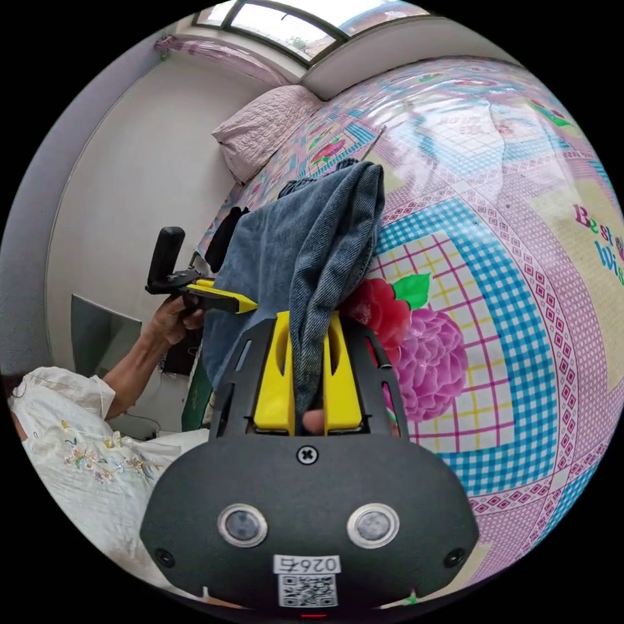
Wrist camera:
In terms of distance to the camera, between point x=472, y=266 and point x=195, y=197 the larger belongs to point x=195, y=197.
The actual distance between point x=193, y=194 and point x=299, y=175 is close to one hundred seventy-seven centimetres.
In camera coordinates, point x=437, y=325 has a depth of thirteen centimetres.
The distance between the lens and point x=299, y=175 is forty-nine centimetres.
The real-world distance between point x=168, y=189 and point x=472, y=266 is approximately two hundred thirty-six centimetres.
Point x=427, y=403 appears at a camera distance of twelve centimetres.
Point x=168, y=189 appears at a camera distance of one hundred twenty-six centimetres.
